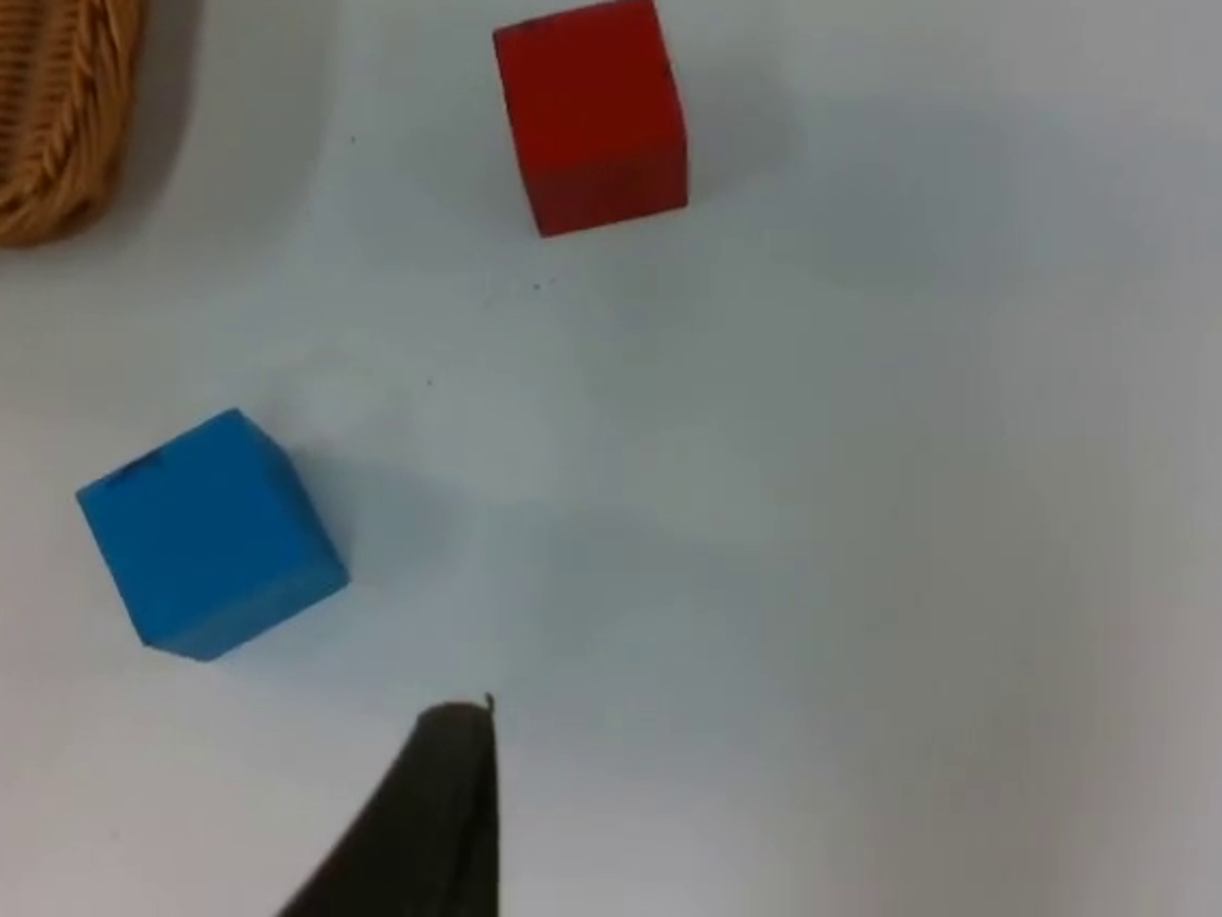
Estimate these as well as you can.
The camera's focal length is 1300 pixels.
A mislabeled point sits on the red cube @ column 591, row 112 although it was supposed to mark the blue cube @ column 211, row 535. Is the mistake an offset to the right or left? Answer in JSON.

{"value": "right"}

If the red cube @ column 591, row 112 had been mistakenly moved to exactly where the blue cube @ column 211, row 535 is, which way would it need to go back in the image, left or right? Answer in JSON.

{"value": "right"}

